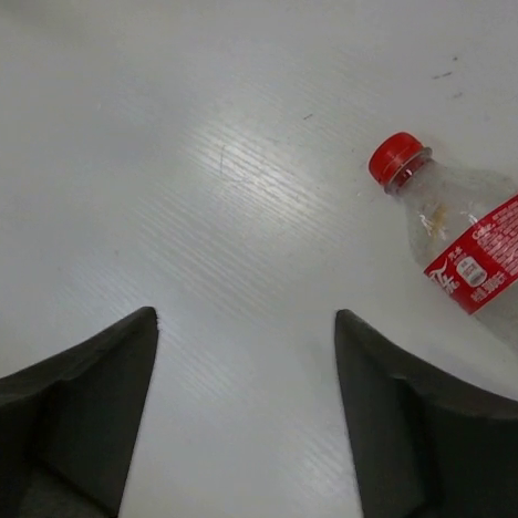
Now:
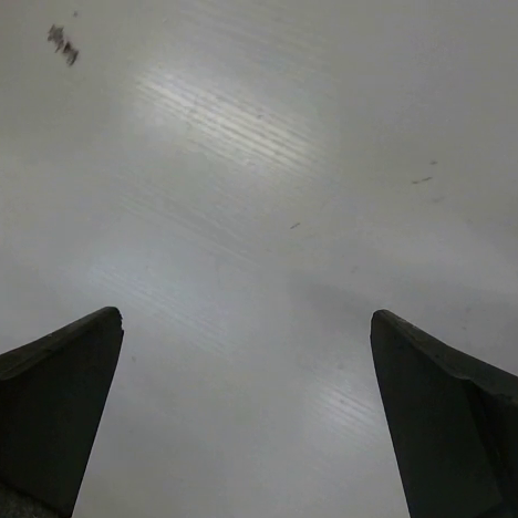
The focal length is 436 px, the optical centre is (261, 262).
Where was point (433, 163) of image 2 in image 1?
[454, 58]
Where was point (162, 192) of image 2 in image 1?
[179, 78]
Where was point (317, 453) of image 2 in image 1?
[295, 371]
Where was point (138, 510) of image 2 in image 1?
hidden
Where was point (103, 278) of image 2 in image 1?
[103, 164]
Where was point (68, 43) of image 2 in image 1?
out of view
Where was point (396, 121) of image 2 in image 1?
[422, 17]
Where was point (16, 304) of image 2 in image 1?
[8, 189]
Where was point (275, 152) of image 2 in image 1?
[297, 43]
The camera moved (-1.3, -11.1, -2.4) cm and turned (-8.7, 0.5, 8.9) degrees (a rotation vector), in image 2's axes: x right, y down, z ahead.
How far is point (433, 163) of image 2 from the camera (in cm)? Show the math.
Match in image 1: (454, 58)
Lens distortion: small
With the camera's turn undone = (454, 58) rotated by (8.7, -0.5, -8.9) degrees = (425, -59)
Disparity in y = -59 - 163 = -222 px
Pixels from centre = -59 - 262 = -321 px
Depth = (focal length * move down - pixels from centre * move ahead) / disparity = (436 * (-11.1) - (-321) * (-2.4)) / (-222) = (-4839.6 - 770.4) / (-222) = -5610 / (-222) = 25.3 cm
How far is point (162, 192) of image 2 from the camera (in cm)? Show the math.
Match in image 1: (179, 78)
Lens distortion: small
With the camera's turn undone = (179, 78) rotated by (8.7, -0.5, -8.9) degrees = (133, 11)
Disparity in y = 11 - 192 = -181 px
Pixels from centre = 11 - 262 = -251 px
Depth = (focal length * move down - pixels from centre * move ahead) / disparity = (436 * (-11.1) - (-251) * (-2.4)) / (-181) = (-4839.6 - 602.4) / (-181) = -5442 / (-181) = 30.1 cm
